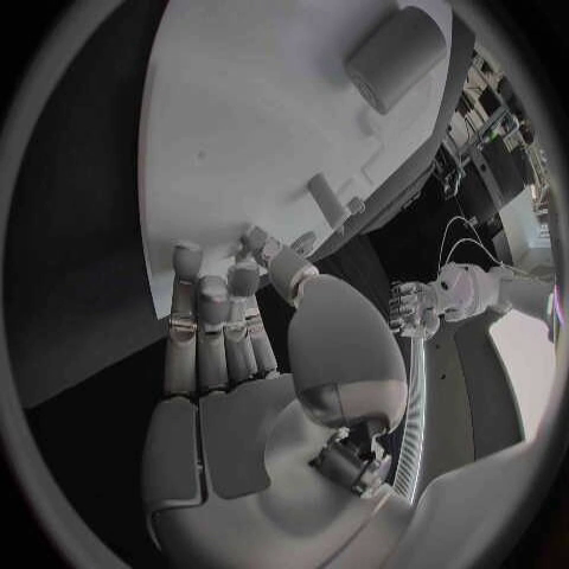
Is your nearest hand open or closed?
It is open, with its fingers extended.
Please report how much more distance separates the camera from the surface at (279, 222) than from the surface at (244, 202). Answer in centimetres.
5.8 cm
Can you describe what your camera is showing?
My wrist camera shows a robotic hand with its fingers by a pale table that has a few grey objects on it, with another robotic hand off to the right and cluttered shelves in the background.
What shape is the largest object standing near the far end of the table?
It is a cylinder.
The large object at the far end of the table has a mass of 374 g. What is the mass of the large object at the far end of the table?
374 g
